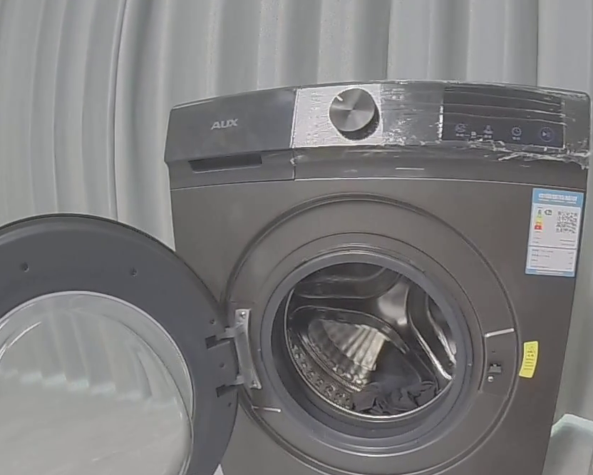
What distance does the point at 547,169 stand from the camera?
1.256 feet

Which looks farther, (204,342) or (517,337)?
(204,342)

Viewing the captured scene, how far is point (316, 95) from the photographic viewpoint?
1.632ft

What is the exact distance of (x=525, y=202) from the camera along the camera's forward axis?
397 millimetres

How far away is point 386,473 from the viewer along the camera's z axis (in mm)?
512

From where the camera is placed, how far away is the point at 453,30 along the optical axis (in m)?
0.896

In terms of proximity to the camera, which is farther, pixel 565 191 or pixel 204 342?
pixel 204 342

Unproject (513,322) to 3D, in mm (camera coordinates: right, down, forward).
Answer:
(276, 103, 415)

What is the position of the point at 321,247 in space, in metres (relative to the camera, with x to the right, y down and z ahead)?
(0.033, 0.013, 0.523)

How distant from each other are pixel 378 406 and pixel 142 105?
1161mm

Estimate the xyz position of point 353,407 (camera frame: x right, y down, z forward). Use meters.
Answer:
(0.093, 0.314, 0.644)

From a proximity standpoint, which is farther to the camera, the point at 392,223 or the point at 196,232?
the point at 196,232

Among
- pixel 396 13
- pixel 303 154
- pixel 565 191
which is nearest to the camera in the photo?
pixel 565 191

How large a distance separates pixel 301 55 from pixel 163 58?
451mm

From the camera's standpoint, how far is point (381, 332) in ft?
2.553

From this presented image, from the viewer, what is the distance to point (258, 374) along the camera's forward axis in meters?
0.590

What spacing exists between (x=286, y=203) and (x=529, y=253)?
0.327 metres

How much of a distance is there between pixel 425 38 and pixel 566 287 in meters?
0.781

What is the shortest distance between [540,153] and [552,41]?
731 millimetres

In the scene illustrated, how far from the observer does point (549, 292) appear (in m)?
0.390

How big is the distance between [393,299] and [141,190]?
0.939 meters

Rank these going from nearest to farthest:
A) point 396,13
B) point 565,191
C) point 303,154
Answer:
1. point 565,191
2. point 303,154
3. point 396,13

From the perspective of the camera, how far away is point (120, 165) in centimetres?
126.9
